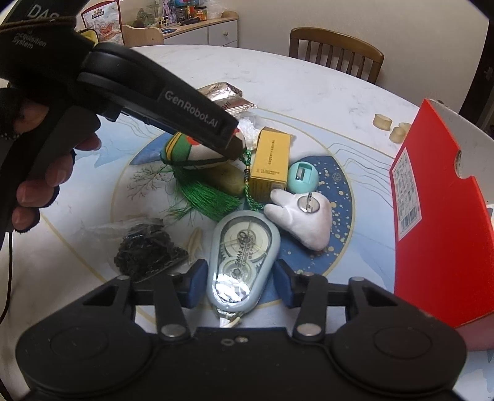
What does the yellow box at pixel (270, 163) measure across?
3.2 cm

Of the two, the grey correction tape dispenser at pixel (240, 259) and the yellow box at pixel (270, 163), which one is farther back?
The yellow box

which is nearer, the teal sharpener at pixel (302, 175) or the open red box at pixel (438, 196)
The open red box

